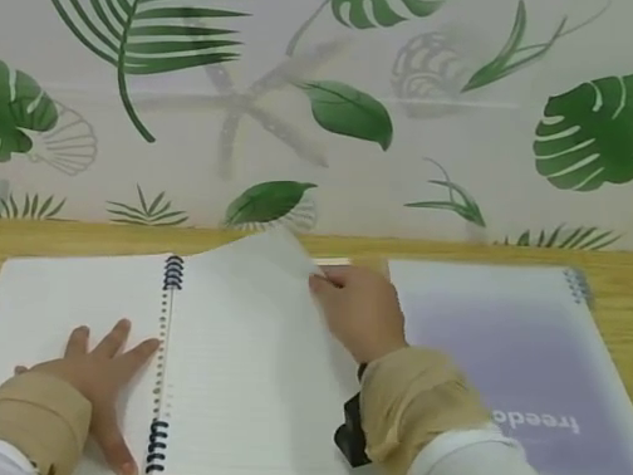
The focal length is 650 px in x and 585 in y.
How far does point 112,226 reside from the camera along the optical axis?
71.5 cm

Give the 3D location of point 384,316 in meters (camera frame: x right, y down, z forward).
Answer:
(0.049, 0.064, 0.511)

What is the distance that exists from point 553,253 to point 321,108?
323 millimetres

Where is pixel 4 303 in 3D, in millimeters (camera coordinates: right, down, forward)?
(-304, 74, 609)

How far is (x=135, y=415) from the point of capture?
1.777 feet

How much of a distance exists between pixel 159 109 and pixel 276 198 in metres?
0.17

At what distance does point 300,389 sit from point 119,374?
151 millimetres

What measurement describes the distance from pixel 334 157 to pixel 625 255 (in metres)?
0.34

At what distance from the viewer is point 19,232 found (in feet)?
2.30

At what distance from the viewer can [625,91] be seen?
596 millimetres

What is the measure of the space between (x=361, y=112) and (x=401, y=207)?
14.9 centimetres

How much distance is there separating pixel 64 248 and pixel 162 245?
0.358 feet

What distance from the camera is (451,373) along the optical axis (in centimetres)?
45.8

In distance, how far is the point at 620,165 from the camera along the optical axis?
2.178ft

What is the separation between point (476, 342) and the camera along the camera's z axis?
24.94 inches

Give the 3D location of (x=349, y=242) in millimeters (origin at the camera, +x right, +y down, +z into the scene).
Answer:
(34, 5, 732)

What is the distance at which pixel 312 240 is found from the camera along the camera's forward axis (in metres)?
0.73

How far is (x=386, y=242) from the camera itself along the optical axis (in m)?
0.74
